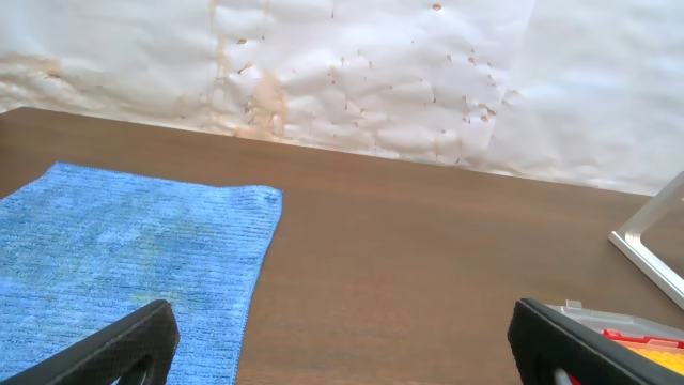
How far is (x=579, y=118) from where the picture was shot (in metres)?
0.59

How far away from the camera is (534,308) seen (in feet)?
0.28

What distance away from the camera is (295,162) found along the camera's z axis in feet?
1.82

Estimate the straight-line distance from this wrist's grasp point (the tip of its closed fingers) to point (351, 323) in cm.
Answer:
22.0

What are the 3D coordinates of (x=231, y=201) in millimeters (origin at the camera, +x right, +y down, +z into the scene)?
(-127, 10, 427)

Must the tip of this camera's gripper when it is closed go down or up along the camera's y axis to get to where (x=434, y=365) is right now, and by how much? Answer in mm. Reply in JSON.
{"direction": "down", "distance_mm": 103}

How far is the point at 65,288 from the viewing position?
28.7cm

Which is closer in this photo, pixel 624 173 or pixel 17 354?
pixel 17 354

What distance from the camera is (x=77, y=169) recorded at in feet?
1.43

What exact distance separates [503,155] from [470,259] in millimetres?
294

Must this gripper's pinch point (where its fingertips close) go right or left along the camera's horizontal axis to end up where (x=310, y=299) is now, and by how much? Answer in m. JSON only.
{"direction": "left", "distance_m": 0.022}

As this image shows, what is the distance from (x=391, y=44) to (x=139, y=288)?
18.63 inches

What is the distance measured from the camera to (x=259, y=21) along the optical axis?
52.9 centimetres

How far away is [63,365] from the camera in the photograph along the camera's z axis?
66mm

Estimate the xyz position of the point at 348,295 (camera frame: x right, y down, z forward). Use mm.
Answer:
(14, 97, 329)

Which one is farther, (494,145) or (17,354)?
(494,145)

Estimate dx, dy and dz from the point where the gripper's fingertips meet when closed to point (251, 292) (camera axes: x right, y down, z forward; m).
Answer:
(-0.075, 0.053, 0.216)

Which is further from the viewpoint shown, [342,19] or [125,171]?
[342,19]

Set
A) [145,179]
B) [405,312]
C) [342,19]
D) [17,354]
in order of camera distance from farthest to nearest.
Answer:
[342,19], [145,179], [405,312], [17,354]

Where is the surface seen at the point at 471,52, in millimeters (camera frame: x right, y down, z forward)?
(216, -221, 542)

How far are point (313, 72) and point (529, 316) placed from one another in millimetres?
535

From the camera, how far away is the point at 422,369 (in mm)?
274

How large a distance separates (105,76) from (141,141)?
0.467 feet

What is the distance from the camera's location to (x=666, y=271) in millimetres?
410

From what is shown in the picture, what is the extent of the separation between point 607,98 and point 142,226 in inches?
28.17

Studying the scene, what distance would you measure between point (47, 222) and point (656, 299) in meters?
0.66

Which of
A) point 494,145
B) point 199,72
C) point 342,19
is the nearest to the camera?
point 342,19
